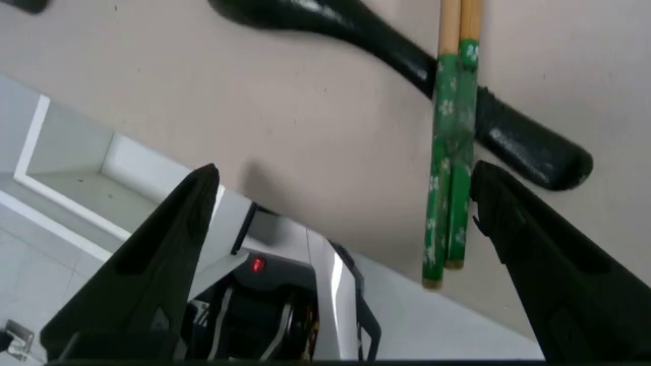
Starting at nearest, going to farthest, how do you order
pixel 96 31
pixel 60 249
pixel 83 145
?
pixel 96 31
pixel 83 145
pixel 60 249

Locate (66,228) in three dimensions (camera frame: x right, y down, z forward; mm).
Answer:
(-350, 62, 448)

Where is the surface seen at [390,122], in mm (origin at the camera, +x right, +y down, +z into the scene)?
(23, -21, 117)

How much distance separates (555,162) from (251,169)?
0.105 meters

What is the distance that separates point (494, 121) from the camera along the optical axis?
11.0 cm

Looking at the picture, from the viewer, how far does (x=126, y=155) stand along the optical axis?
574mm

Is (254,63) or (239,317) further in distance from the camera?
(239,317)

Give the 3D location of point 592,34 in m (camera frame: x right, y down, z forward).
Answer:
(0.087, -0.048, 0.106)

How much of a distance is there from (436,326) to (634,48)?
86.4 centimetres

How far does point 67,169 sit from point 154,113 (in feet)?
1.659

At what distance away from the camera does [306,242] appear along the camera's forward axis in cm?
69.9

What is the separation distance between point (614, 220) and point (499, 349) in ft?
2.913

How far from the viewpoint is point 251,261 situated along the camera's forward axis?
2.331 feet

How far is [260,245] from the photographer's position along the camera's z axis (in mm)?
715

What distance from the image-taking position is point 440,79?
0.107 meters

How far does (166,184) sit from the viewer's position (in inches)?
22.36

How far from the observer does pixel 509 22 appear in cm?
11.0

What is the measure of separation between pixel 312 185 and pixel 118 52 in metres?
0.097

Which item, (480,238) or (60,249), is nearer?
(480,238)

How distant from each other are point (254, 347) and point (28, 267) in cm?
92.2

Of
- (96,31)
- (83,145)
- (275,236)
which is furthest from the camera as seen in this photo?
(275,236)

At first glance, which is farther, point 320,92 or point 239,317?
point 239,317

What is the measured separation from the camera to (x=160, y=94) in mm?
132
